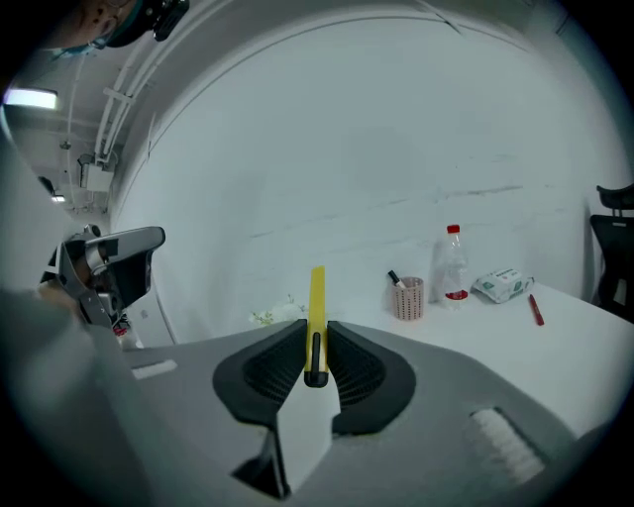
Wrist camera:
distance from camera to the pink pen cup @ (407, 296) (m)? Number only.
0.325
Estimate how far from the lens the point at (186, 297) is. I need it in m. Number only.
0.740
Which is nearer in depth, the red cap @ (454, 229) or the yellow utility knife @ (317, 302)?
yellow utility knife
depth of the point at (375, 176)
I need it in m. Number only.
0.380
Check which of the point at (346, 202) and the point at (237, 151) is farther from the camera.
point at (237, 151)
